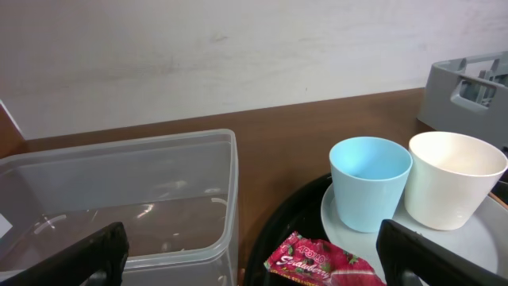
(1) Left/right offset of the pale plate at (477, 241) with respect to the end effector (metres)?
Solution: Right by 0.225 metres
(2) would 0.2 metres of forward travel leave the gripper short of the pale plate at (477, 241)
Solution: No
